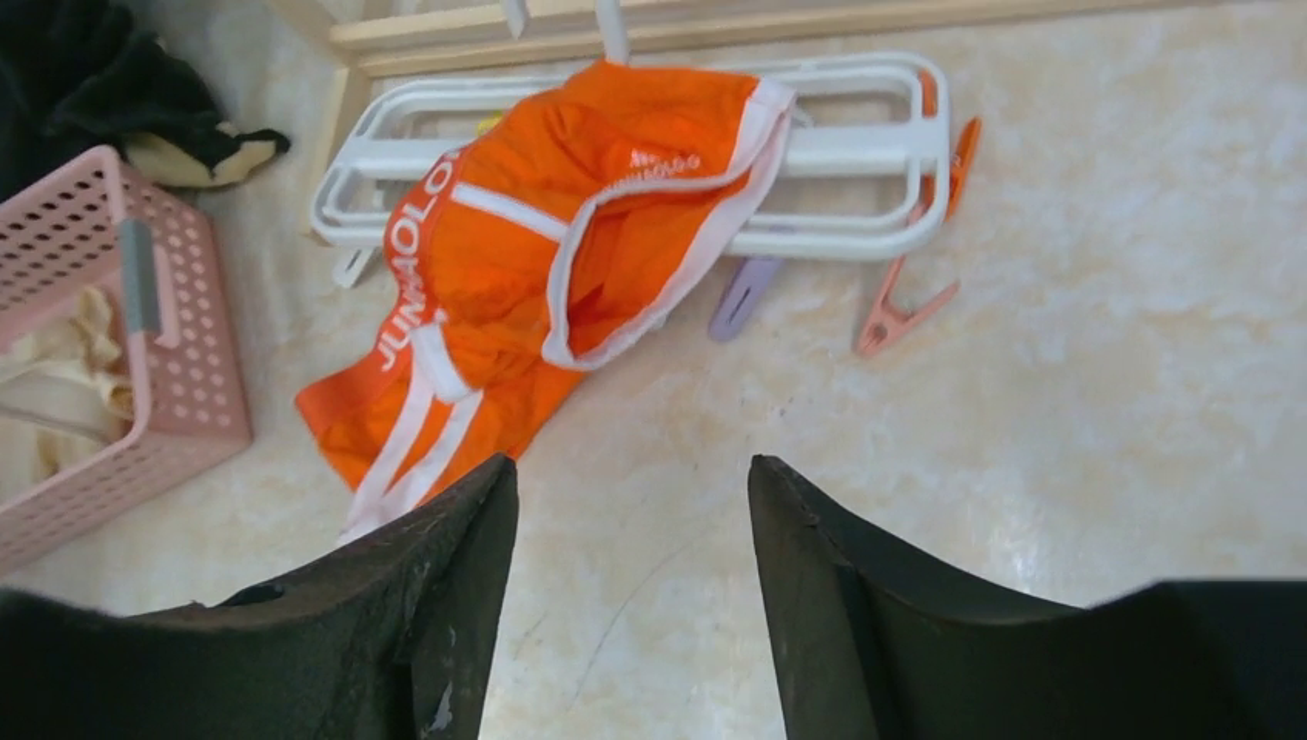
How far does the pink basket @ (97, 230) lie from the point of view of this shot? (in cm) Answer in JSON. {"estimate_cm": 47.4}
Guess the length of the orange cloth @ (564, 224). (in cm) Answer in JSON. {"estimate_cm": 31.5}
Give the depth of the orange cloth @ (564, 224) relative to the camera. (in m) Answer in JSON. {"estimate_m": 0.330}
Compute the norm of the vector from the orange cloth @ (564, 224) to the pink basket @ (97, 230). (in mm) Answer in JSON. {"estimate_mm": 385}
